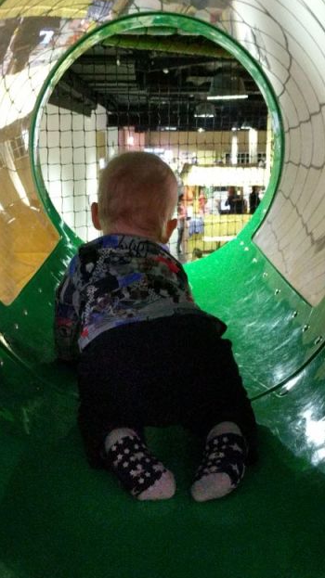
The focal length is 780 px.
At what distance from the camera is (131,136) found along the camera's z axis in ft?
18.6

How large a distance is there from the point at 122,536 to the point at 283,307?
47.5 inches

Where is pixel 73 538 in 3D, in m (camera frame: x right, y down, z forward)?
(-0.13, 0.36, 1.13)

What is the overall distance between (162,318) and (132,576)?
557mm

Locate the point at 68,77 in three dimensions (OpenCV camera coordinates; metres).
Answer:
(-0.60, -1.35, 5.07)

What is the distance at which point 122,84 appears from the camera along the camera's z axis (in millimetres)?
5390

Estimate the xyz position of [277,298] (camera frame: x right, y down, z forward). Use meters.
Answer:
(0.35, 0.03, 2.37)

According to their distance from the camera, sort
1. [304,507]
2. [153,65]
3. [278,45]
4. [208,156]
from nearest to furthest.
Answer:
[304,507]
[278,45]
[153,65]
[208,156]

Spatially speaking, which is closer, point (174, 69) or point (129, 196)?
point (129, 196)

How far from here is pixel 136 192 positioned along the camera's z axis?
1.78 m

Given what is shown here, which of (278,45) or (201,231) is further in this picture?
(201,231)

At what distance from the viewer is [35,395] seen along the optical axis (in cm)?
163

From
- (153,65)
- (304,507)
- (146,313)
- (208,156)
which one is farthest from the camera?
(208,156)

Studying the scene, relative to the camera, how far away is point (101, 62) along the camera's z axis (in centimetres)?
477

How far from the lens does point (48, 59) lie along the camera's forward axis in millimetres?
2886

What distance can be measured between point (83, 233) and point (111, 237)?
159 inches

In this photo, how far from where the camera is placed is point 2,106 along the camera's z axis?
2582 millimetres

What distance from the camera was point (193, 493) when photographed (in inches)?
48.7

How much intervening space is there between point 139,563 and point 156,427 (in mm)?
455

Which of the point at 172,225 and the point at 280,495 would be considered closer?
the point at 280,495

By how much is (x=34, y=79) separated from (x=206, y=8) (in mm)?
668

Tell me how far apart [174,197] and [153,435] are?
1.90 feet

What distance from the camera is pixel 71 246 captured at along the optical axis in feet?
10.1
